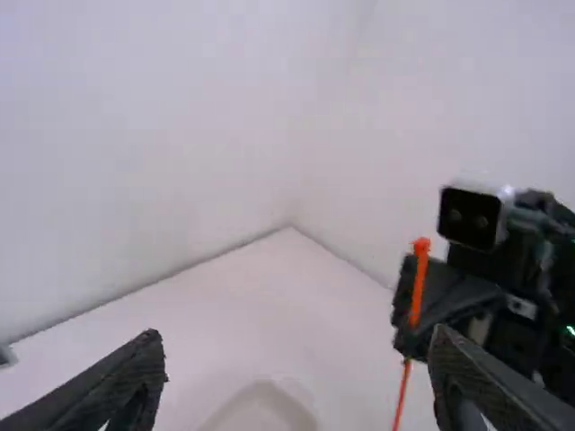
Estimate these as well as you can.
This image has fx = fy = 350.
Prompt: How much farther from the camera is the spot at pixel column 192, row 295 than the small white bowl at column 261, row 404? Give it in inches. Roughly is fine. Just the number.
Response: 6

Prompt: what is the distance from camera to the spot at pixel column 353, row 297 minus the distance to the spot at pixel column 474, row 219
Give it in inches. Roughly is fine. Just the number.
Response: 26

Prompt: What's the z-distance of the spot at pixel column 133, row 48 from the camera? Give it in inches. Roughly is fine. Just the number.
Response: 17

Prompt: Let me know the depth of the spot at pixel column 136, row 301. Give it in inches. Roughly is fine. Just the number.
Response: 24

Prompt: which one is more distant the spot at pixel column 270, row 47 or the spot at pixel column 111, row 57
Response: spot at pixel column 270, row 47

